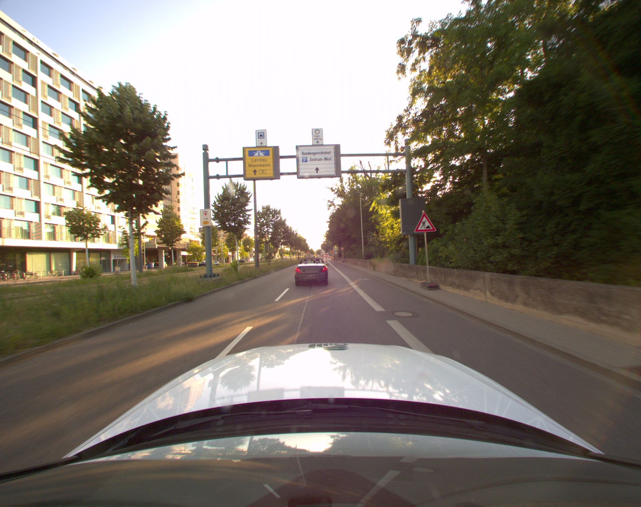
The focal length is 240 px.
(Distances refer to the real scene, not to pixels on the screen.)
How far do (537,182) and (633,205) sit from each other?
1.70m

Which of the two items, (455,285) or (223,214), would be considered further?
(223,214)

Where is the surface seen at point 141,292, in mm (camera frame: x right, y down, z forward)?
(-5531, 1188, 7212)

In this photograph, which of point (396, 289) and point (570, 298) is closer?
point (570, 298)

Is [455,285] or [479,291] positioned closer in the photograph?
[479,291]

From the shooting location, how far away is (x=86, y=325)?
5092 mm

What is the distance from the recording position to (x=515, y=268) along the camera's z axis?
7124 mm

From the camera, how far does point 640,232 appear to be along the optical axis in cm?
418

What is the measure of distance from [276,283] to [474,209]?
9.94m

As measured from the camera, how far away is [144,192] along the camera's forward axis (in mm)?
7289

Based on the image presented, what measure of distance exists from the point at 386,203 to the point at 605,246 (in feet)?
40.1

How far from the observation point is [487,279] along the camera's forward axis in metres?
6.36

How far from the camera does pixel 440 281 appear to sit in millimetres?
8951

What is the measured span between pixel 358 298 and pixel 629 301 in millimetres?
5907

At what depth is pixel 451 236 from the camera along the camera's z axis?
1172 cm

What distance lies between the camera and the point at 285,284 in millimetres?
12660

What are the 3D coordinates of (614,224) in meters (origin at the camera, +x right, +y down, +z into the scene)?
(5.81, -0.54, 4.82)

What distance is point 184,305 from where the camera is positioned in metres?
7.76

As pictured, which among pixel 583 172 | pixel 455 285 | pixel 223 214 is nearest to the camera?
pixel 583 172

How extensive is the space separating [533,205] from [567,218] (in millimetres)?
1151

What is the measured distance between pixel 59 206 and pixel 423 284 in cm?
5034

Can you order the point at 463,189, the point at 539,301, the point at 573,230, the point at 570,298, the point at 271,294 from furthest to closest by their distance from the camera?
the point at 463,189 > the point at 271,294 > the point at 573,230 > the point at 539,301 > the point at 570,298

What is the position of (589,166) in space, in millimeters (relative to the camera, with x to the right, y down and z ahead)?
(5644, -1791, 5111)
